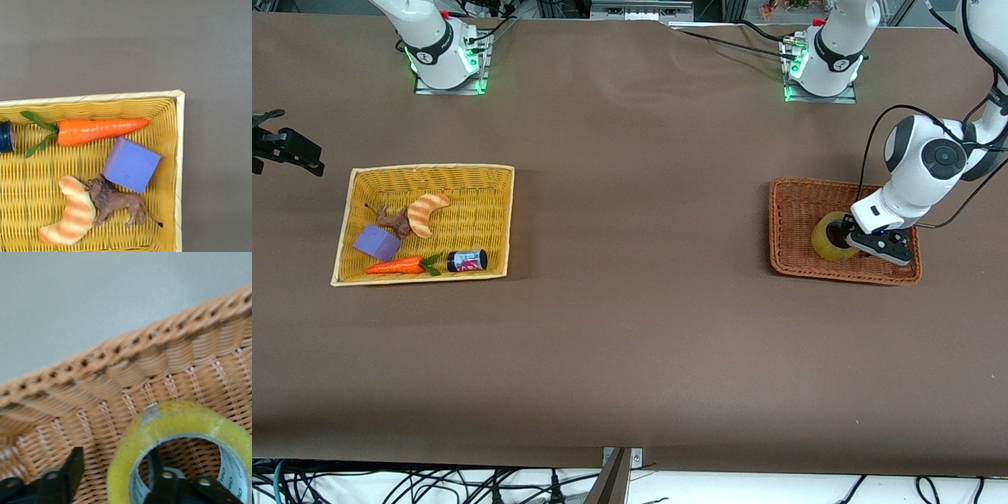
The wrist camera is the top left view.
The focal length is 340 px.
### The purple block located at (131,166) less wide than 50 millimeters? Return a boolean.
False

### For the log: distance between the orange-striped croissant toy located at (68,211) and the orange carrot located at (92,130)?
About 135 millimeters

